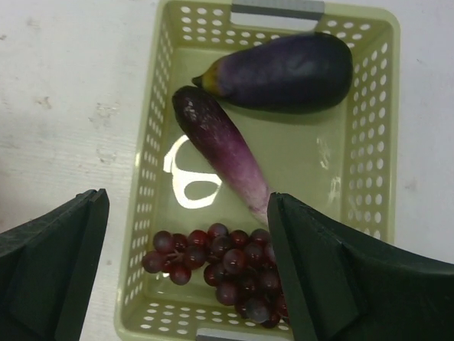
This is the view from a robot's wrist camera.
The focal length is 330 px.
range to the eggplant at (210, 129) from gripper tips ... 17 cm
